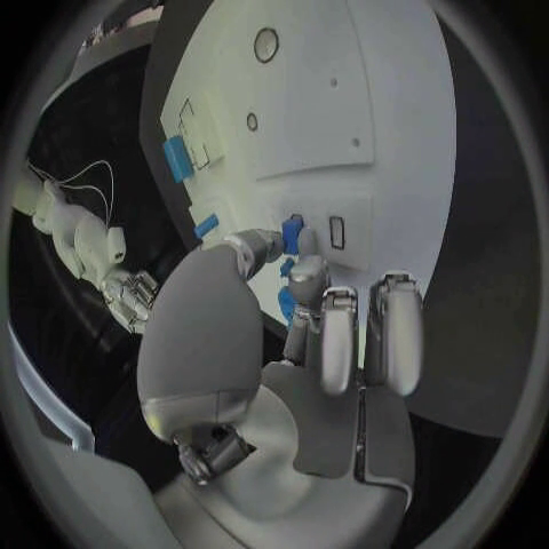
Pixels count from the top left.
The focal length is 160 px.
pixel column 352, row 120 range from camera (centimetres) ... 6.7
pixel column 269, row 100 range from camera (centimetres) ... 8.7
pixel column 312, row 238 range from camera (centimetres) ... 12.4
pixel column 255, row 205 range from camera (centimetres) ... 16.4
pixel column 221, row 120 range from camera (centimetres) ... 12.5
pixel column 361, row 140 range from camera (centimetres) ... 7.1
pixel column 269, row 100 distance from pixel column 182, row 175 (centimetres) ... 18.1
